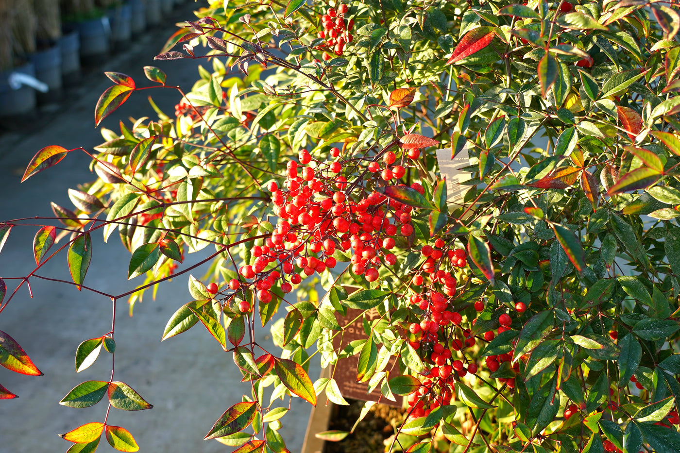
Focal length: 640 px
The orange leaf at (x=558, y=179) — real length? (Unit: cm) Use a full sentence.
At its longest, the orange leaf at (x=558, y=179) measures roughly 4.9 centimeters.
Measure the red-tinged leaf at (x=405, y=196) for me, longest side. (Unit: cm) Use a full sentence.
The overall length of the red-tinged leaf at (x=405, y=196) works out to 4.9 centimeters.
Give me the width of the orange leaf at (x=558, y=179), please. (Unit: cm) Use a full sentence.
The breadth of the orange leaf at (x=558, y=179) is about 1.6 centimeters.
